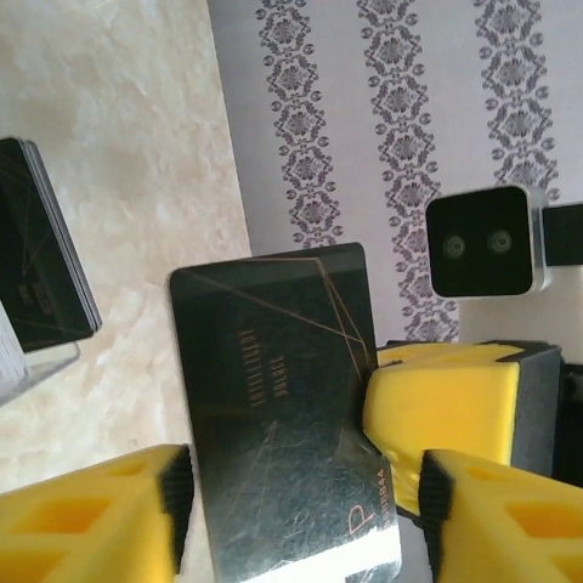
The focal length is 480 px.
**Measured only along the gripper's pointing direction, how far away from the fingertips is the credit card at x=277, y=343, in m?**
Approximately 0.013 meters.

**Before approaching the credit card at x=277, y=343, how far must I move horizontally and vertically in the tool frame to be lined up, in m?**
Left 0.006 meters; up 0.021 meters.

